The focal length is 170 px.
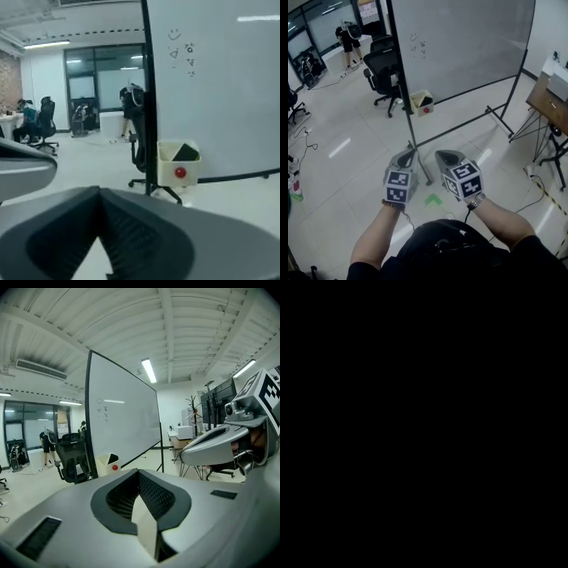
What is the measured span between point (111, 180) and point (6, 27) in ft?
11.133

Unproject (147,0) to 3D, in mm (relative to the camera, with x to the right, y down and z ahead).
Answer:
(48, -446, 427)

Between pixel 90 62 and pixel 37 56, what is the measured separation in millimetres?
1360

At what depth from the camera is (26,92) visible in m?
3.311

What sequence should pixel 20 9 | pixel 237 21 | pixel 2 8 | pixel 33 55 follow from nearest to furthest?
pixel 237 21 → pixel 2 8 → pixel 20 9 → pixel 33 55

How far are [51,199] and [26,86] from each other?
436.9 centimetres

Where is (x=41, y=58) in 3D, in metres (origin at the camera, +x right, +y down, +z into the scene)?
(-2.303, -1.869, 3.109)

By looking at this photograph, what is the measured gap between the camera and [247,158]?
573 millimetres

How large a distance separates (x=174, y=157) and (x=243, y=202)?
5.224 feet

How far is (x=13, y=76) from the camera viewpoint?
3.243m

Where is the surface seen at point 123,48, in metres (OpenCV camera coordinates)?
(-0.307, -2.014, 3.312)

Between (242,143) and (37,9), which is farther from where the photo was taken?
(37,9)

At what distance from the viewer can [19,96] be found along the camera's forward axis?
3.585m

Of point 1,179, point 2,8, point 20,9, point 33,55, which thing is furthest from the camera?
point 33,55

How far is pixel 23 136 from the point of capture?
2837 mm

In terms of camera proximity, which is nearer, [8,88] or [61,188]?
[61,188]

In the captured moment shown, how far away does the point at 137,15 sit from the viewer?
2.691m

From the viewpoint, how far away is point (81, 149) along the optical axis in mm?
3205

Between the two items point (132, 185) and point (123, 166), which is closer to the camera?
point (132, 185)

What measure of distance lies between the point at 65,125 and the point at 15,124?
1.137 meters

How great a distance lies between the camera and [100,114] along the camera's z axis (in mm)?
3492

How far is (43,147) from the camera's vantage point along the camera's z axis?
3.056 metres

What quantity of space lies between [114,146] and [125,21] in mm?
2645
